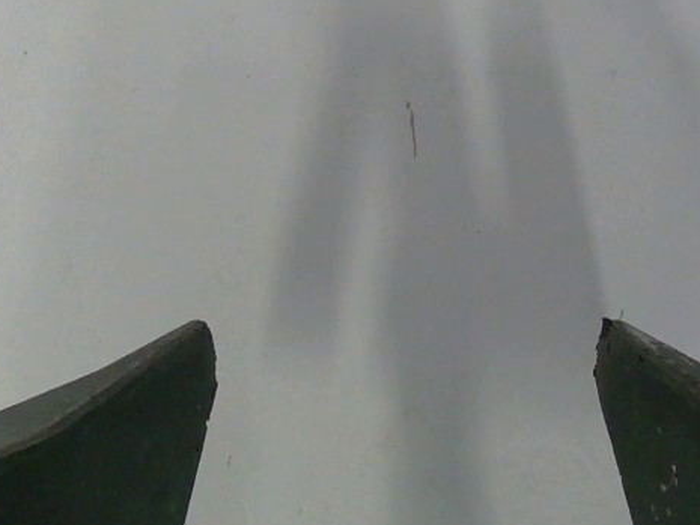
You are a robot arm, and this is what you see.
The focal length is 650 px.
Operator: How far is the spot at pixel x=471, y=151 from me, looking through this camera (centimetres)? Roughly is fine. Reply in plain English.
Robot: From the look of it, the spot at pixel x=471, y=151 is 24 cm from the camera.
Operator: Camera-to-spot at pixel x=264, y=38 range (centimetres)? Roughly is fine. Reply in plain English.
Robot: The z-distance from the camera to the spot at pixel x=264, y=38 is 28 cm.
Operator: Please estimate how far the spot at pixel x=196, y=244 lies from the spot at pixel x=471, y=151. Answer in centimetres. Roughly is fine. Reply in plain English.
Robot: A straight line from the spot at pixel x=196, y=244 to the spot at pixel x=471, y=151 would be 11 cm long.
